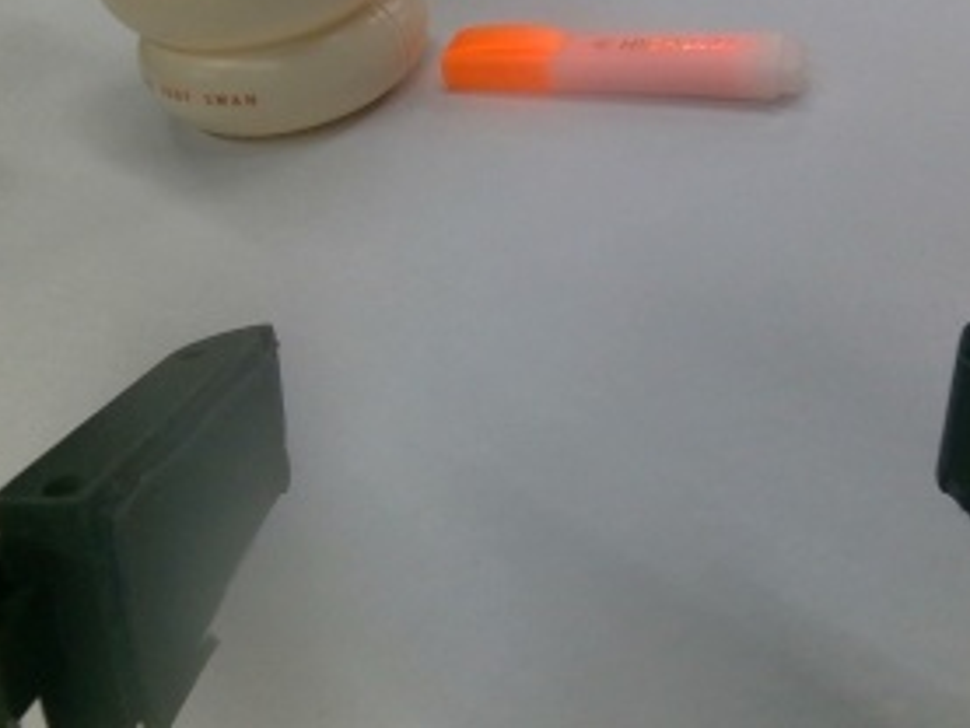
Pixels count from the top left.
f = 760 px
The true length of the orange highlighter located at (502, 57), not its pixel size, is 11.9 centimetres.
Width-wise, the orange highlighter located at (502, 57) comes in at 1.9 centimetres.
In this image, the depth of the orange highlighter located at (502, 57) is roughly 25.7 centimetres.
